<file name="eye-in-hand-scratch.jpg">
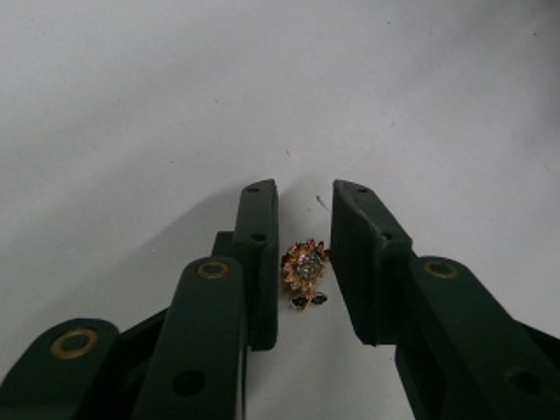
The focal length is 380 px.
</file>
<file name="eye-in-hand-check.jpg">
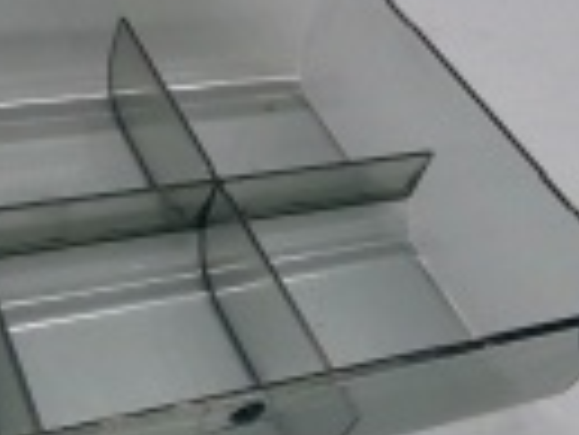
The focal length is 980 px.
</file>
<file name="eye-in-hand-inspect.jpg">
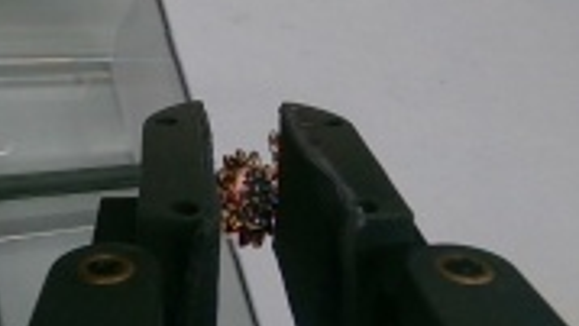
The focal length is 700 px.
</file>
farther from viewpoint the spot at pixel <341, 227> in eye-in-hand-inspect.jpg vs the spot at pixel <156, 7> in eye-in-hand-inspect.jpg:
The spot at pixel <156, 7> in eye-in-hand-inspect.jpg
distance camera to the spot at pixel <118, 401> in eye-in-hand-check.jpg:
201 mm
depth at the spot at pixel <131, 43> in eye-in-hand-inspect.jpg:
229 mm
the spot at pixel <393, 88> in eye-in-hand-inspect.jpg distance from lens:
318 mm
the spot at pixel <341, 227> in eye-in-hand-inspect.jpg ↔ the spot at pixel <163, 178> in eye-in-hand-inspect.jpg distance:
24 mm
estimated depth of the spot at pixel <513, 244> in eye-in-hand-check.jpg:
234 mm
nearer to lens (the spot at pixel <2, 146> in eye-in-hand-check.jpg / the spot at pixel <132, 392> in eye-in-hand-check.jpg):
The spot at pixel <132, 392> in eye-in-hand-check.jpg
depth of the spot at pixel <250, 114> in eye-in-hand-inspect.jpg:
270 mm
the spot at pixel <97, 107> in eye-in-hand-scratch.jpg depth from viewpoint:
106 mm
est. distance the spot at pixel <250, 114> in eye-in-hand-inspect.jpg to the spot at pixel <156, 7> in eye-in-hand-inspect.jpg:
71 mm
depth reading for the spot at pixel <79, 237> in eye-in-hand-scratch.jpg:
97 mm
